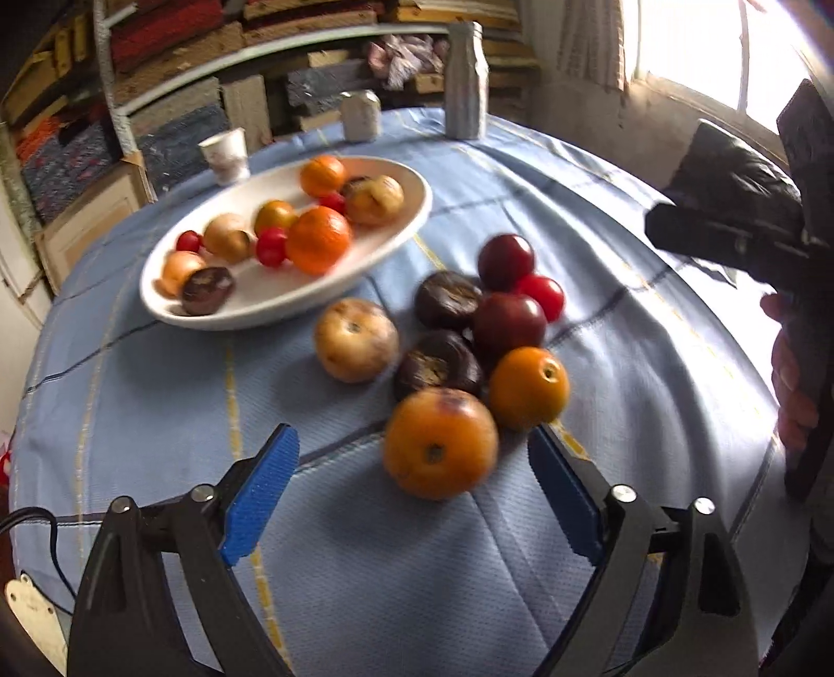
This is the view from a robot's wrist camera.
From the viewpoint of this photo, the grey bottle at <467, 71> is 0.345 m away.
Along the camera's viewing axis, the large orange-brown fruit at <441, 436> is 0.106 m out.
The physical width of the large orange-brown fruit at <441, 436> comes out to 0.041 m.
